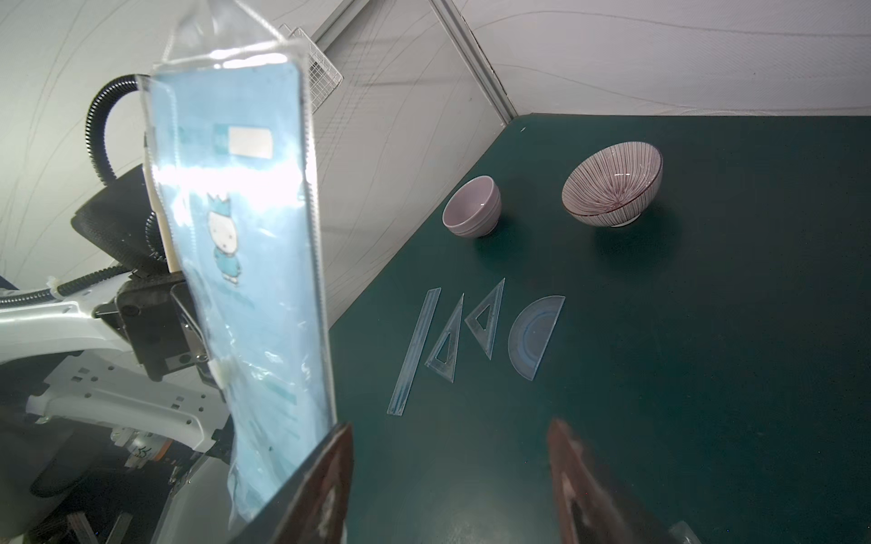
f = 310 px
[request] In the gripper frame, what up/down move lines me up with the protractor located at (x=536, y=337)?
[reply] 6.1 inches down
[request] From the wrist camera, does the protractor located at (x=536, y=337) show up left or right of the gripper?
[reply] Right
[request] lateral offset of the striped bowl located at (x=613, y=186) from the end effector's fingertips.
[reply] 8.6 inches to the right
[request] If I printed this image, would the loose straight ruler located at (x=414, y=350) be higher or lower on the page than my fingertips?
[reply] Higher
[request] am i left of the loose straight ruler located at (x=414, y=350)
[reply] No
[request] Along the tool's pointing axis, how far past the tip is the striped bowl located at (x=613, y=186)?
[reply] 13.7 inches
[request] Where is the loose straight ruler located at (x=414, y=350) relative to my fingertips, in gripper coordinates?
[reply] 2.2 inches to the left, then 10.1 inches down, then 13.1 inches forward
